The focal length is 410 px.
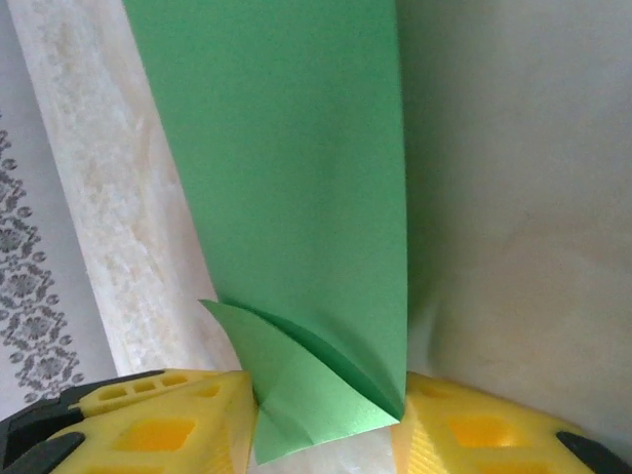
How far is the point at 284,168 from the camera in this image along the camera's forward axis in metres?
0.083

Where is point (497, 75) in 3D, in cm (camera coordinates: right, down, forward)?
(2.8, -2.5, 6.1)

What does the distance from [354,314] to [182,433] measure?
0.127ft

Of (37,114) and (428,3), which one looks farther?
(37,114)

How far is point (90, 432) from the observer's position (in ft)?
0.212

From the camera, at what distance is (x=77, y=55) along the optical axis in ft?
0.843

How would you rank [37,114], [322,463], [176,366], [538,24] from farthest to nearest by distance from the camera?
[37,114] → [176,366] → [322,463] → [538,24]

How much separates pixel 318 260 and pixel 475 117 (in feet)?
0.132

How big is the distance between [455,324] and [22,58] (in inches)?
23.66

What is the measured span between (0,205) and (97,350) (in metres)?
0.225

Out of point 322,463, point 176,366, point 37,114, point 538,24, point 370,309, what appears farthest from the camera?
point 37,114

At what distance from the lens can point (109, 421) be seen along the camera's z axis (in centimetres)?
6.8

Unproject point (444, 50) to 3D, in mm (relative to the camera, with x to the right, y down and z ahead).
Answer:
(21, -31, 67)

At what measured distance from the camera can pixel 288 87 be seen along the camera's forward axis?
0.242 feet

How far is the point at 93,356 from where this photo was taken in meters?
0.561

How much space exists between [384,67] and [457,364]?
0.059 metres

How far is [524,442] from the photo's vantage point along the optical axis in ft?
0.202

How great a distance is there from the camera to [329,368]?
0.092m

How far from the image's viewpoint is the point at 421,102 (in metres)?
0.073

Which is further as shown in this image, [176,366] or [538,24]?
[176,366]

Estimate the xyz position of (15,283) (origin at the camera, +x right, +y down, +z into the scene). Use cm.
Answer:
(-37.5, 5.8, 50.1)

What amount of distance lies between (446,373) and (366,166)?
4.8 cm

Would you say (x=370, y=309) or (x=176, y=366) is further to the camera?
(x=176, y=366)
